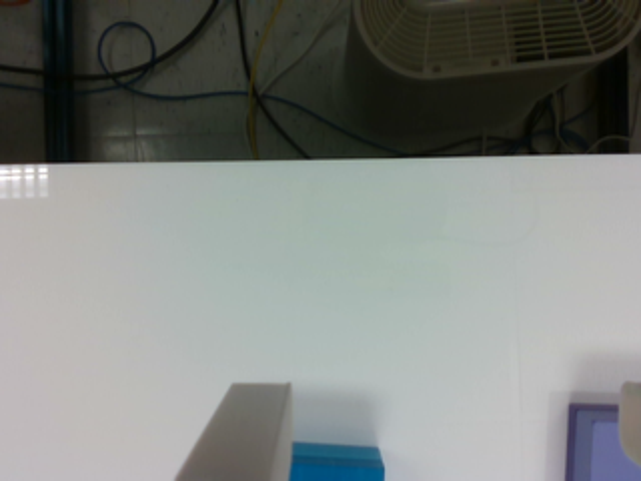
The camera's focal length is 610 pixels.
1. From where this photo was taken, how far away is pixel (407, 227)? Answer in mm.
330 millimetres
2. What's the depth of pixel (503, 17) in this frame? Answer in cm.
86.1 centimetres
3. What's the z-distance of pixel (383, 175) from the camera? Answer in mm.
330 millimetres
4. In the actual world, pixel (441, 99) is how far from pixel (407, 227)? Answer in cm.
65.7 centimetres
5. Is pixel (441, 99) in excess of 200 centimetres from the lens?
no
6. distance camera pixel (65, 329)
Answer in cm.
33.1 centimetres
